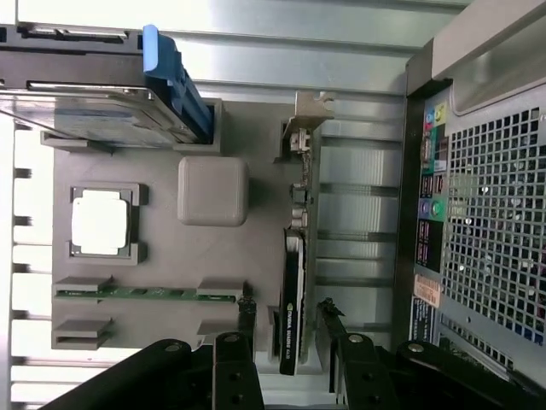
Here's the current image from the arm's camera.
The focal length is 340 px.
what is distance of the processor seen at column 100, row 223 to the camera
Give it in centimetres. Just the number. 26.0
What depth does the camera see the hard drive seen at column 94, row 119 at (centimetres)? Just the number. 17.4
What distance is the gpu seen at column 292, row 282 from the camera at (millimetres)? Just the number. 207
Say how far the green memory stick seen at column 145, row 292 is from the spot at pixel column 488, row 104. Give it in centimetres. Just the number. 27.0
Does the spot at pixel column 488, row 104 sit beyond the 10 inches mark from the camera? No.
